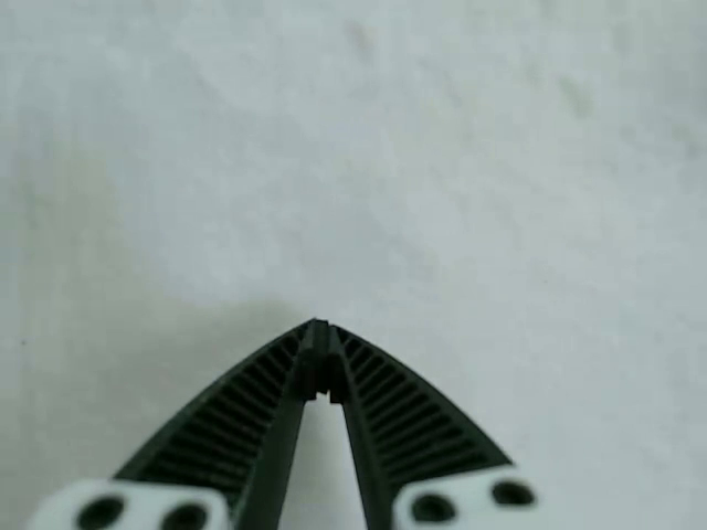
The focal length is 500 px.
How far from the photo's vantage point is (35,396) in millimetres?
147

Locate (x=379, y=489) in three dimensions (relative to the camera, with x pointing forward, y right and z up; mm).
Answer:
(77, 4, -35)

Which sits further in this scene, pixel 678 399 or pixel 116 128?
pixel 116 128

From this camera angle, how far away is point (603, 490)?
0.129 m

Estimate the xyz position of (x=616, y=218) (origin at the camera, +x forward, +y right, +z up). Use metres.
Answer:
(0.137, 0.072, 0.013)

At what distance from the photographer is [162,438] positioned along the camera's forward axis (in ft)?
0.276

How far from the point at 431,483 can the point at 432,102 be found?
0.356ft

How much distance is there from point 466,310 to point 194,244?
0.081 meters

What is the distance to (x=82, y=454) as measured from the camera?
14.3 centimetres

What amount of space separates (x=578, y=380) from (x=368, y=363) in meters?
0.062

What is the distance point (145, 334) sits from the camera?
0.146 metres

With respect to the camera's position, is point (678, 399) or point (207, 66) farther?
point (207, 66)

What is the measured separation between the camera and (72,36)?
16.2cm

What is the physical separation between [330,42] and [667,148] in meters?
0.101

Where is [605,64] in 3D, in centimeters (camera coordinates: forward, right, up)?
(14.3, 7.2, 5.7)

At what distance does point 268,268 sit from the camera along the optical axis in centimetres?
14.5

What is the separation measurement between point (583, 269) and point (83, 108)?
0.517 feet

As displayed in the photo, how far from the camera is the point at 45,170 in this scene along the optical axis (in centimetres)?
15.6

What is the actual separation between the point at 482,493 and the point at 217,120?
0.126 m

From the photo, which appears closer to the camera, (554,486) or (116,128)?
(554,486)

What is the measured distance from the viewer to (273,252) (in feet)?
0.478
